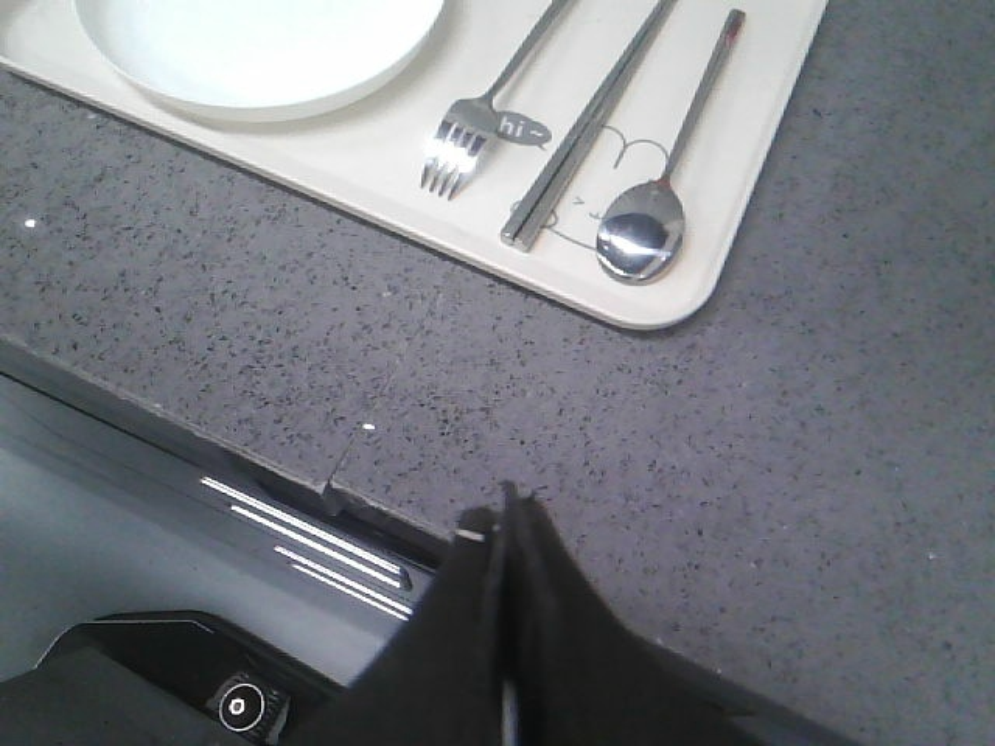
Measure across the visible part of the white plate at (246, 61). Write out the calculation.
Real size: about 14.2 cm
Opposite edges: (108, 60), (409, 60)
Apparent size = 409 - 108 = 301 px
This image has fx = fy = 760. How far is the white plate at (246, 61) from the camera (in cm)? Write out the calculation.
Depth = focal length * real size / apparent size = 760 * 14.2 / 301 = 35.9 cm
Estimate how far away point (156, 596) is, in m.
1.03
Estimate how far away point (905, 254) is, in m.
0.35
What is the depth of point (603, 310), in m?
0.32
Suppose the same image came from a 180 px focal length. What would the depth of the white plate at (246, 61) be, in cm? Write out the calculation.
Depth = focal length * real size / apparent size = 180 * 14.2 / 301 = 8.5 cm
